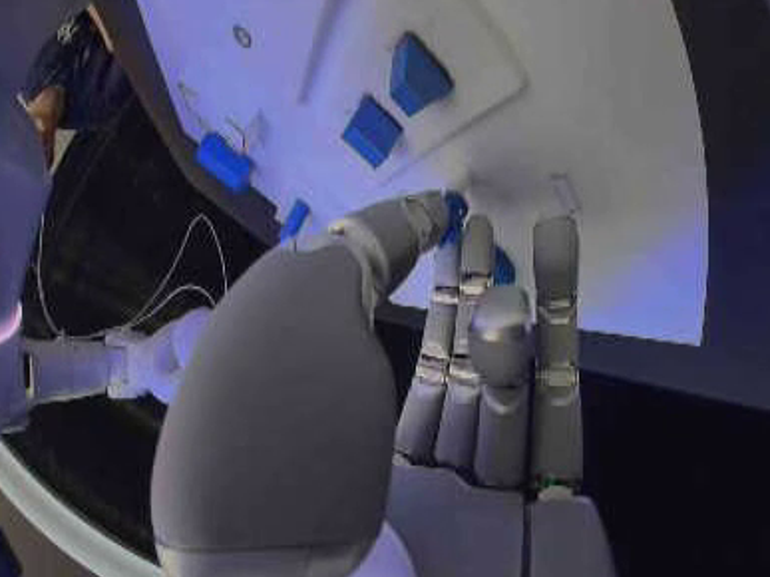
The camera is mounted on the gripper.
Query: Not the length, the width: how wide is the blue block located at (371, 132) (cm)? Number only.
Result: 2.0
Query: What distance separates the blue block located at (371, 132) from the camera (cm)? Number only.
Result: 10.7
